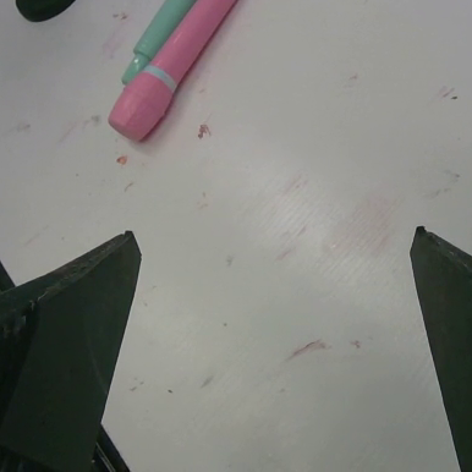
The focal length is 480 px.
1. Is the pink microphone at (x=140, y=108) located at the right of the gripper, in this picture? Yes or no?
No.
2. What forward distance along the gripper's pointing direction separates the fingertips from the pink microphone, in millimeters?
271 millimetres forward.
